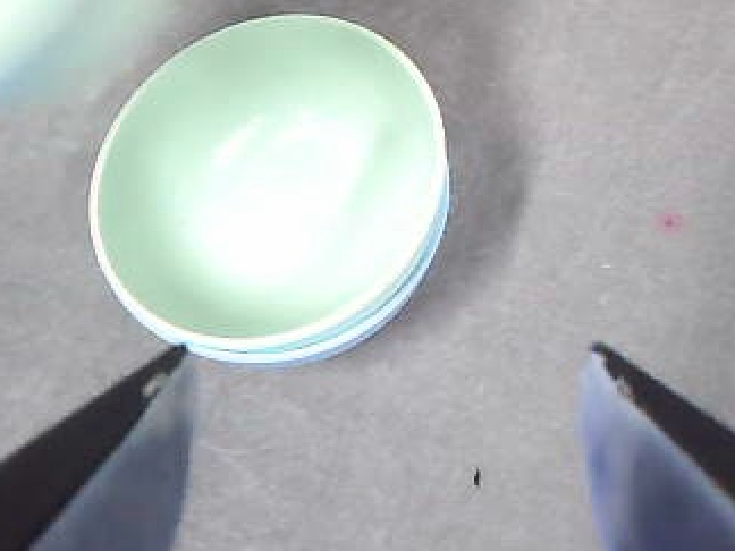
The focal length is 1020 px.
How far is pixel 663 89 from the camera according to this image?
1.450 ft

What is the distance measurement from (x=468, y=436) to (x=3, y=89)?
0.714 feet

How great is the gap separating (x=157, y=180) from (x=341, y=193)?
0.076 metres

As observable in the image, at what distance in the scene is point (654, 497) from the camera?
10.8 centimetres

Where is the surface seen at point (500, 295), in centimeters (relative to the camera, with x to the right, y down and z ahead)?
(5.4, 0.8, 41.5)

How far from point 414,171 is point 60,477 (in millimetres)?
309

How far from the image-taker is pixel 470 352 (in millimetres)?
408

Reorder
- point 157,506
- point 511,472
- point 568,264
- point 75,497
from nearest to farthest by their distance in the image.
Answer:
point 75,497 → point 157,506 → point 511,472 → point 568,264

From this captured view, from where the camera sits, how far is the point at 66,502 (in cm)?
9.2

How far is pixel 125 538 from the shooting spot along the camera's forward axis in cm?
10.6

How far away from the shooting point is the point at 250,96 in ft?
1.380

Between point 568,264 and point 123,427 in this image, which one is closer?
point 123,427

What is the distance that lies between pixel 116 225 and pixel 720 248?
0.237 m

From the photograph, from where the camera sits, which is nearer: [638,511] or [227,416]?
[638,511]

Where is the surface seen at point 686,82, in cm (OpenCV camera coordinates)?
(14.1, -8.5, 44.2)

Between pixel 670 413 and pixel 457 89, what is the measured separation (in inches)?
14.04

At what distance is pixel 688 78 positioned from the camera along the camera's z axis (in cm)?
44.3

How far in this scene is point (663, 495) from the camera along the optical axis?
0.105 meters

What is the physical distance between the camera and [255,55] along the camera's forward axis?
40.6cm

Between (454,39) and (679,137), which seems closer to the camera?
(679,137)

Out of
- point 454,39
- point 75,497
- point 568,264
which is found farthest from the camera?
point 454,39

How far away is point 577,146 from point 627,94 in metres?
0.035

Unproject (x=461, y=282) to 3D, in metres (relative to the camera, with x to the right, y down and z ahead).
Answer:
(0.039, 0.003, 0.419)
